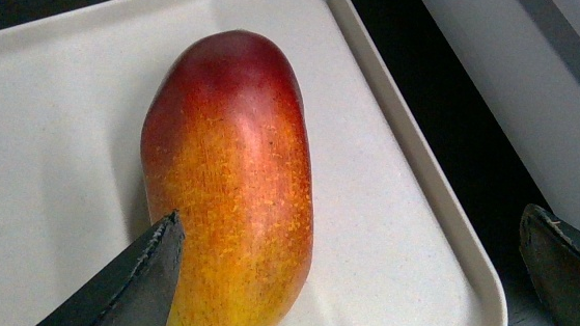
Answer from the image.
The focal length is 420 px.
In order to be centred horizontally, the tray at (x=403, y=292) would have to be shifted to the left.
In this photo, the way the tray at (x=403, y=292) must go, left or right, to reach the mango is left.
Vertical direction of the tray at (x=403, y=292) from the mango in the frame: down
